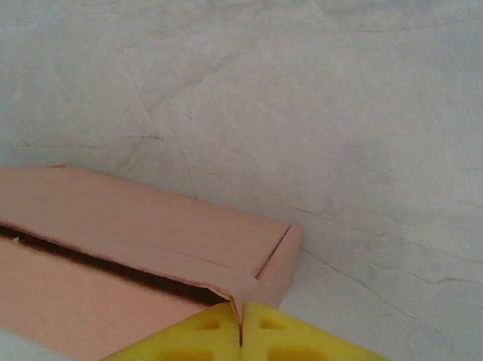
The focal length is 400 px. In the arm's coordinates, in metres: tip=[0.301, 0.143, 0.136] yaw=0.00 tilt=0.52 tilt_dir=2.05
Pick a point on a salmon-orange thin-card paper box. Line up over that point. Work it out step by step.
Salmon-orange thin-card paper box: pixel (82, 261)
Spot straight below the gripper: (293, 249)
Offset right in the picture ≈ -0.052 m
Offset up in the picture ≈ 0.010 m, ignoring height (the point only appears below the landing spot because of the viewpoint)
Picture right, in the arm's axes = (cos(yaw), sin(yaw)) = (cos(0.00), sin(0.00)) = (1.000, 0.000)
Picture up, in the arm's axes = (-sin(yaw), cos(yaw)) = (0.000, 1.000)
Move = offset right * picture right + offset up * picture up = -0.052 * (1.000, 0.000) + 0.010 * (0.000, 1.000) = (-0.052, 0.010) m
Goal = tip + move = (0.301, 0.143) + (-0.052, 0.010) = (0.249, 0.153) m
Length of the move = sqrt((-0.052)^2 + 0.010^2) = 0.053 m
Lined up already (within 0.02 m)? 0.053 >= 0.02, so no
